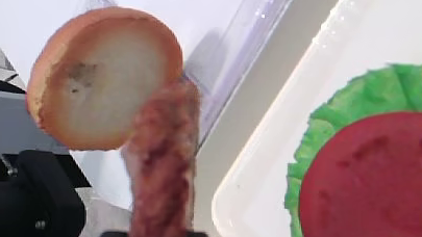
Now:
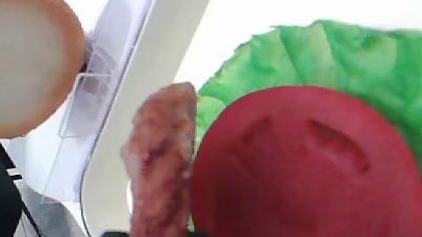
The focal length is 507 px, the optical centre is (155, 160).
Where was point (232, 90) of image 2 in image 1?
[344, 115]
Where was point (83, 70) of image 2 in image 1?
hidden
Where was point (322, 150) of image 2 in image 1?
out of view
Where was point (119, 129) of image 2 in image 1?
[216, 146]
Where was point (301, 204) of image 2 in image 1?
[411, 210]
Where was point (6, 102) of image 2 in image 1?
[111, 117]
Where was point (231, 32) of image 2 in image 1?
[331, 69]
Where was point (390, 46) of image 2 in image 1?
out of view
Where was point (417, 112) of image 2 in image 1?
out of view
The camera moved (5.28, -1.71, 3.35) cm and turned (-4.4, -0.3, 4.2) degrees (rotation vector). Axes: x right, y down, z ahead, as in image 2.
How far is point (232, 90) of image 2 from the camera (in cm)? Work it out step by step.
In image 1: (344, 115)
Lens distortion: small
Corrected for the turn = (344, 115) rotated by (4.4, 0.3, -4.2) degrees = (344, 61)
Parallax in x = 344 − 232 = 112 px
Pixels from centre = 344 − 155 = 189 px
Depth = (focal length × move right − pixels from centre × move ahead) / parallax = (507 × 5.28 − 189 × 3.35) / 112 = (2676.96 − 633.15) / 112 = 2043.81 / 112 = 18.2 cm
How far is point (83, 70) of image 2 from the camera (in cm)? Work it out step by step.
In image 1: hidden, so can't triangulate
Depth by eye ≈ 29.3 cm
